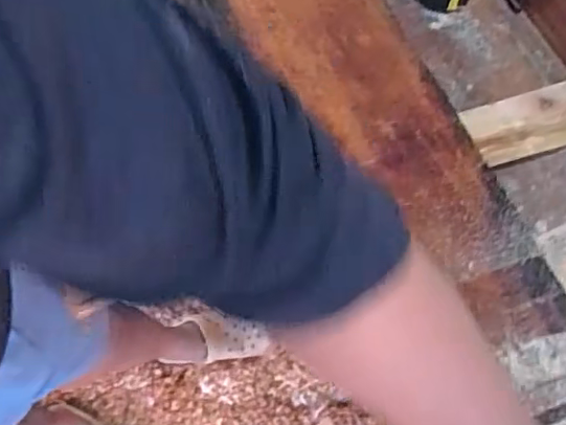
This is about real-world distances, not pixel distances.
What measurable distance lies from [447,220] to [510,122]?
0.185 metres

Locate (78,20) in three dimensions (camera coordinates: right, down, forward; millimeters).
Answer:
(-49, -46, 147)

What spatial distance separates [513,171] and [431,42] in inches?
7.11

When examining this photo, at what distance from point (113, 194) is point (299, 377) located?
108.5cm

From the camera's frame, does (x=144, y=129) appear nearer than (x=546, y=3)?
Yes

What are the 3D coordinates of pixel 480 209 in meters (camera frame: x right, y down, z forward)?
(0.173, -0.001, 0.531)

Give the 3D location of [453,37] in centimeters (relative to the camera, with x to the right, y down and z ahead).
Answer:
(19.7, -20.2, 72.0)

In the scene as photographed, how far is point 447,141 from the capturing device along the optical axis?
55.5 cm

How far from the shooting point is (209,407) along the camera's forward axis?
120.9 cm

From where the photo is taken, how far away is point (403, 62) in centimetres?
58.8

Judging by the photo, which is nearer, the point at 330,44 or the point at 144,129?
the point at 144,129

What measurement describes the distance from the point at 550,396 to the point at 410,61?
326mm

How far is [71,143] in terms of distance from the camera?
0.149m

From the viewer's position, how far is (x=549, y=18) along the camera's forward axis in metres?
0.714

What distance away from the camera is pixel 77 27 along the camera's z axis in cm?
14.6

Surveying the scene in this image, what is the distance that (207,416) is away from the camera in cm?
120.6

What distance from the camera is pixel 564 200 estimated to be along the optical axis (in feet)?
2.153

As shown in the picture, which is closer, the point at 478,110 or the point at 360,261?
the point at 360,261

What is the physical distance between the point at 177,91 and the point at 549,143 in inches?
21.98

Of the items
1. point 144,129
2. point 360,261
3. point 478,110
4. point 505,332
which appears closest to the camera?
point 144,129

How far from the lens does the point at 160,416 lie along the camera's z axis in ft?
4.011

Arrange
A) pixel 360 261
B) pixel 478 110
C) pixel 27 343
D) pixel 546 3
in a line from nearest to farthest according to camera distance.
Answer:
pixel 360 261 → pixel 27 343 → pixel 478 110 → pixel 546 3

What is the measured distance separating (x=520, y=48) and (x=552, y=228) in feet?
0.724
